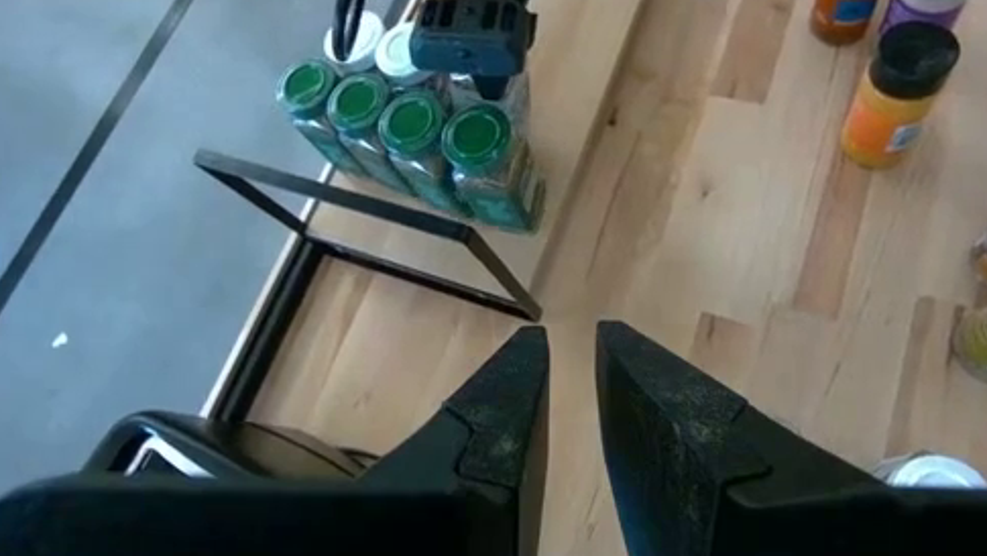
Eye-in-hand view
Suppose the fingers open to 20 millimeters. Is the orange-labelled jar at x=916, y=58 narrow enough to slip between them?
no
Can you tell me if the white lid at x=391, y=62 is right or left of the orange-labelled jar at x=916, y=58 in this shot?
left
